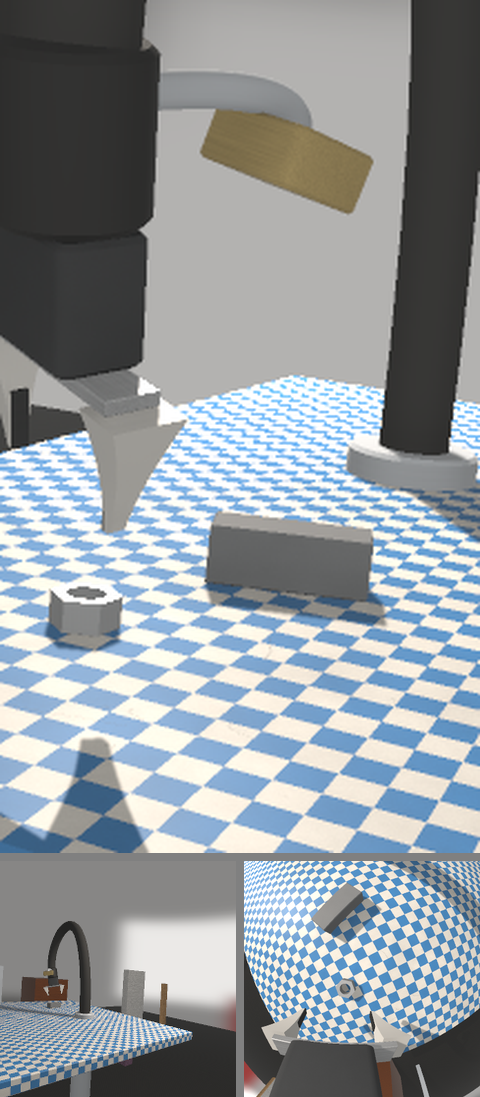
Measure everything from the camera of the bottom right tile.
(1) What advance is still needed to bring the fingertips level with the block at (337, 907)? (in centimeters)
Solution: Approx. 5.7 cm.
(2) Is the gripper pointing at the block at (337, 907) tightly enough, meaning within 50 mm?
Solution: No.
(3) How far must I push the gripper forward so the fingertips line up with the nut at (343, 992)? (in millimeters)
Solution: Approx. 52 mm.
